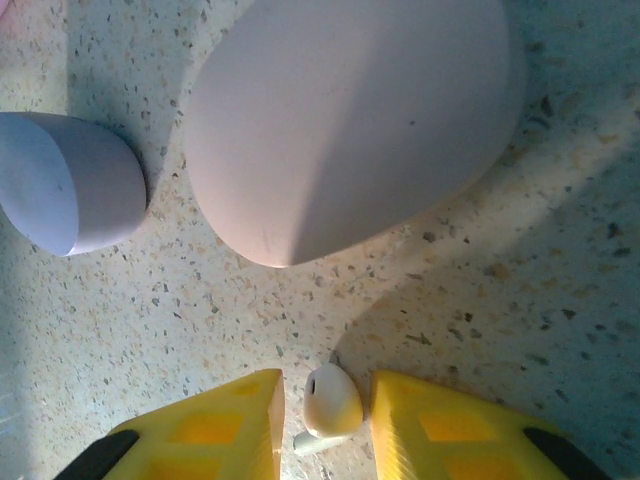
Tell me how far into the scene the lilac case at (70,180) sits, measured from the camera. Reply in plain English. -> Roughly 10.4 centimetres from the viewpoint.
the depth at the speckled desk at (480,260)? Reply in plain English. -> Maybe 7.2 centimetres.
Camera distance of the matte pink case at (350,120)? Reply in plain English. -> I'd estimate 5.2 centimetres.
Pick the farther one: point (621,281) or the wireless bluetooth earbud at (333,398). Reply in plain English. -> The wireless bluetooth earbud at (333,398) is further away.
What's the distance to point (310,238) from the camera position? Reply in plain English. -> I'd say 6.2 centimetres.
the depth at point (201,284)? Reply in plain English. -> 12.1 centimetres or so.
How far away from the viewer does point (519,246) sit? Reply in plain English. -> The camera is 6.8 centimetres from point (519,246).
